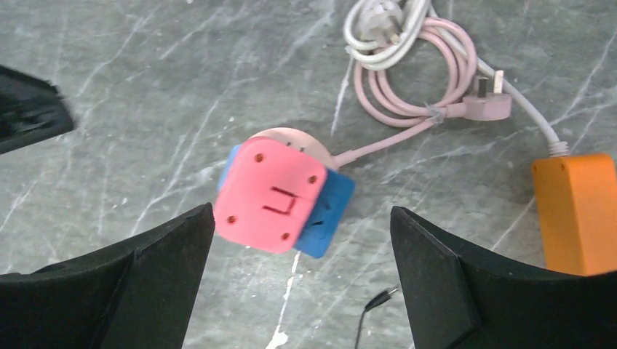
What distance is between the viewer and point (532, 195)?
0.903 feet

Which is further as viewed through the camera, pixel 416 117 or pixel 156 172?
pixel 156 172

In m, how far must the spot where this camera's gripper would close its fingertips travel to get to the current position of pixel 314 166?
0.047

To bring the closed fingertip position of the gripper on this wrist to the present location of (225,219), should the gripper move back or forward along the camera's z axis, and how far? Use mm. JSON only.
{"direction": "forward", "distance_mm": 35}

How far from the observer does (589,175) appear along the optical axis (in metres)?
0.224

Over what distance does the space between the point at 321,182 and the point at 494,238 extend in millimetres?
185

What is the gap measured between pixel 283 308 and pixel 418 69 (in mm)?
260

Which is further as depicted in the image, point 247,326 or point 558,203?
point 247,326

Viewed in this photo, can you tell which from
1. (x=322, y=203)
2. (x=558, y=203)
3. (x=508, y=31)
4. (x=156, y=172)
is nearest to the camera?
(x=322, y=203)

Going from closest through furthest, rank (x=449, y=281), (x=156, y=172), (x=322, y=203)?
1. (x=449, y=281)
2. (x=322, y=203)
3. (x=156, y=172)

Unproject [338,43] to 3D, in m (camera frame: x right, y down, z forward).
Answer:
(0.023, -0.123, 0.301)

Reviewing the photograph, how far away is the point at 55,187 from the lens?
34.2 centimetres

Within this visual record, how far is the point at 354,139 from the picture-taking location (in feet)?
0.977

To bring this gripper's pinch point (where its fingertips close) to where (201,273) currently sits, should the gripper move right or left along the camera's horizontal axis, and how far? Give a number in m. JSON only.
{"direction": "left", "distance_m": 0.043}

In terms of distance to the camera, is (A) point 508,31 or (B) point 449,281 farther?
(A) point 508,31

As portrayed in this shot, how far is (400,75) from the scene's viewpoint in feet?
0.960

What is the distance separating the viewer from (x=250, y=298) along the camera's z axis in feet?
1.016

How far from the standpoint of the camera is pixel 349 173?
0.298 m

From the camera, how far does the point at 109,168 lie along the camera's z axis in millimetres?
333

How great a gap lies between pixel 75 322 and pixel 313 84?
0.887 feet

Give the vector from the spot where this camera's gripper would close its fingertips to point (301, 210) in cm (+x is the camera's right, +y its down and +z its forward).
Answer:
(-0.2, 0.5, 5.2)

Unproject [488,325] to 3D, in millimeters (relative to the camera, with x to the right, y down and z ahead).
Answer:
(36, 32, 65)

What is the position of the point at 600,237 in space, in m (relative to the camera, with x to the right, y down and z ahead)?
(0.204, 0.046, 0.223)

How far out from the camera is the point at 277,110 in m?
0.308

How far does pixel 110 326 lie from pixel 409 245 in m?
0.095

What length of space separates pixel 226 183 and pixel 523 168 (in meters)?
0.254

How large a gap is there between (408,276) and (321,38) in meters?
0.252
